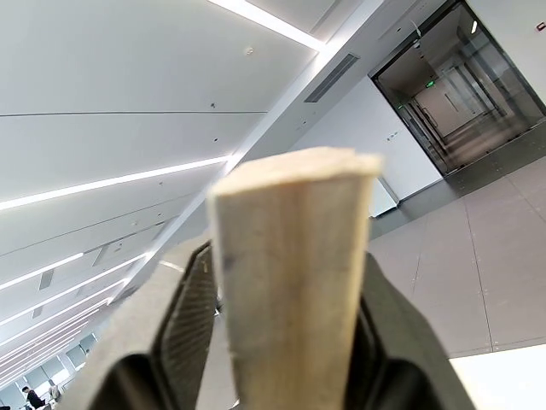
measured depth of the spot at pixel [118, 315] = 6 centimeters
nearer of the spot at pixel [288, 207] and the spot at pixel [136, 41] = the spot at pixel [288, 207]
distance from the spot at pixel [118, 315] to the spot at pixel [157, 56] = 208 centimeters
the spot at pixel [172, 312] distance from the spot at pixel [288, 207] = 4 centimeters
